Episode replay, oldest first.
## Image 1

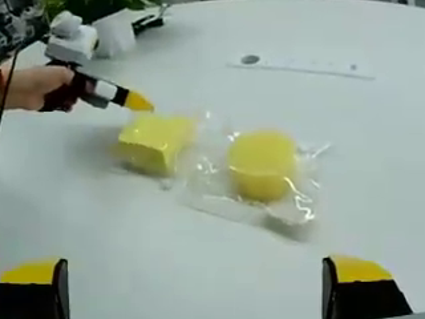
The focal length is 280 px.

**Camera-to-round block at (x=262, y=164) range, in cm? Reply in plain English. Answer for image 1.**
The round block at (x=262, y=164) sits about 29.1 centimeters away.

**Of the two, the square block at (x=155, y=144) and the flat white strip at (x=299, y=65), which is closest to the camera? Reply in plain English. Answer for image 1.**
Going with the square block.

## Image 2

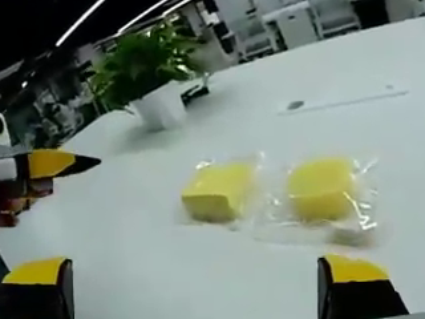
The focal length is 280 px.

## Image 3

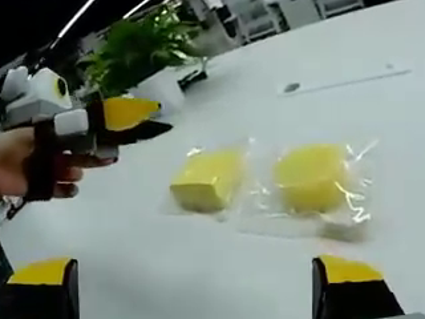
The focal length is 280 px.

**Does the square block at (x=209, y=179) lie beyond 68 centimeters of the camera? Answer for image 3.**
No

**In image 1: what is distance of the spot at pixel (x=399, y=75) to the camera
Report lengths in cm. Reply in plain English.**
It's roughly 42.0 centimeters from the lens.

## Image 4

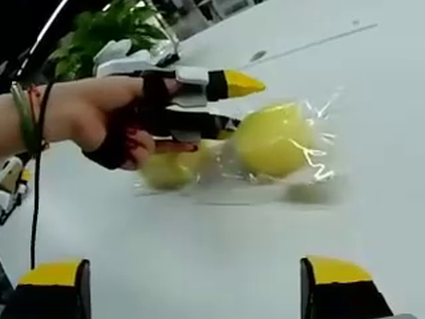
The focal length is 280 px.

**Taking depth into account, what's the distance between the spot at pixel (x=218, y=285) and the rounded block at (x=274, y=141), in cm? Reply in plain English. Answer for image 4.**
Around 13.5 centimeters.

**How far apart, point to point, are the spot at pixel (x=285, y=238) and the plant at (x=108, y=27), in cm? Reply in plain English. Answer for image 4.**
Somewhere around 74.7 centimeters.

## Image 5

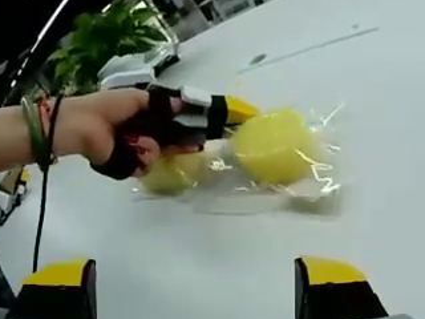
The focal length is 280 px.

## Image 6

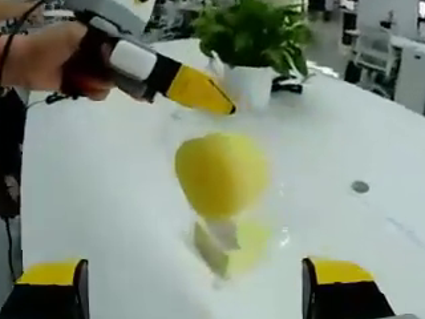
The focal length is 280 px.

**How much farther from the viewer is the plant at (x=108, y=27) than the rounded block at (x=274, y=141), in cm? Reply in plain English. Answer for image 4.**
44.9 centimeters farther.

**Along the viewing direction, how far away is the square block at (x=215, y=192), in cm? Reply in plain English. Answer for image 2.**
The depth is 37.6 centimeters.

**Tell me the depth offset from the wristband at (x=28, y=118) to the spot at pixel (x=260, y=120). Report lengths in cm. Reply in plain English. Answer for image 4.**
The spot at pixel (x=260, y=120) is farther by 7.6 centimeters.

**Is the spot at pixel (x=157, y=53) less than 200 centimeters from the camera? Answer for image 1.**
Yes

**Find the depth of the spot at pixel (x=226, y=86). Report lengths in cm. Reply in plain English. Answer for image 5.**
Close to 52.8 centimeters.

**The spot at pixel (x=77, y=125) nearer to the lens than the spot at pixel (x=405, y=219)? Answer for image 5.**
No

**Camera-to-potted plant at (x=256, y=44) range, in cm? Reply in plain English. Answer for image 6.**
Close to 68.6 centimeters.

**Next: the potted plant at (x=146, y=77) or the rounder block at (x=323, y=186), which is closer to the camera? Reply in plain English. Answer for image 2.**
It looks like the rounder block is nearer.

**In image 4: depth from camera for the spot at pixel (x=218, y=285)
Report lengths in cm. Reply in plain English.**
It's about 21.6 centimeters away.

